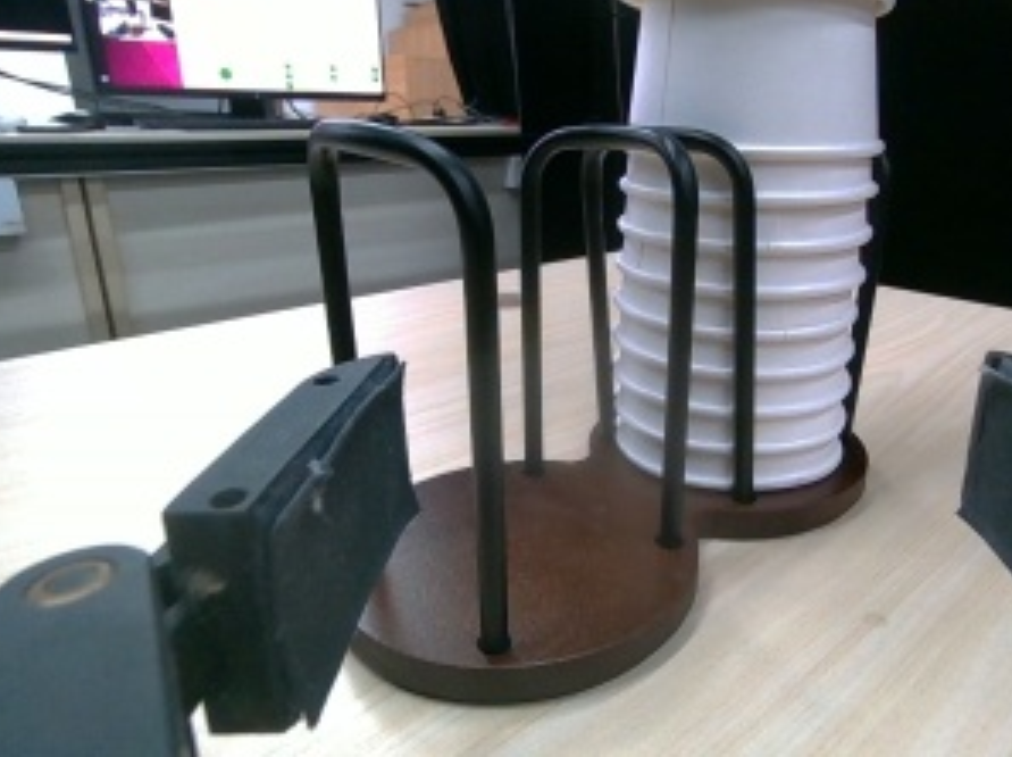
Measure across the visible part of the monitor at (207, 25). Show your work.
True size ~ 58.7 cm
Edges: (86, 25), (379, 25)
Apparent size = 379 - 86 = 293 px
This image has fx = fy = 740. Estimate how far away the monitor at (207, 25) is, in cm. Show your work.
Depth = focal length * true size / apparent size = 740 * 58.7 / 293 = 148.3 cm
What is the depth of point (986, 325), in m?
0.484
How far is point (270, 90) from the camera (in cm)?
160.9
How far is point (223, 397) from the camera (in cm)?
36.1
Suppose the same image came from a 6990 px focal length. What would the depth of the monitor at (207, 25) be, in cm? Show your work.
Depth = focal length * true size / apparent size = 6990 * 58.7 / 293 = 1400.4 cm
